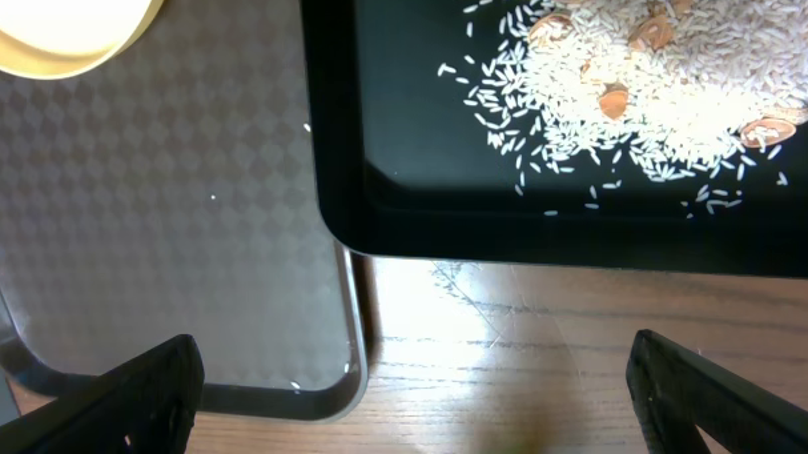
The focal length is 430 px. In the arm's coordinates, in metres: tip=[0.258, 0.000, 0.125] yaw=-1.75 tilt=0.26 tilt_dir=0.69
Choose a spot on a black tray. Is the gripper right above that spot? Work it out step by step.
Black tray: pixel (417, 196)
Spot straight below the gripper: (460, 212)
Error right in the image ≈ -0.024 m
Error up in the image ≈ 0.007 m
Image right, in the arm's axes = (cos(yaw), sin(yaw)) = (cos(-1.75), sin(-1.75)) = (-0.178, -0.984)
Image up, in the arm's axes = (-sin(yaw), cos(yaw)) = (0.984, -0.178)
Move = error right × image right + error up × image up = -0.024 × (-0.178, -0.984) + 0.007 × (0.984, -0.178) = (0.011, 0.022) m
New position = tip + move = (0.258, 0.000) + (0.011, 0.022) = (0.269, 0.022) m
Length of the move = √(0.011² + 0.022²) = 0.025 m
Lined up (within 0.02 m)? 0.025 ≥ 0.02, so no
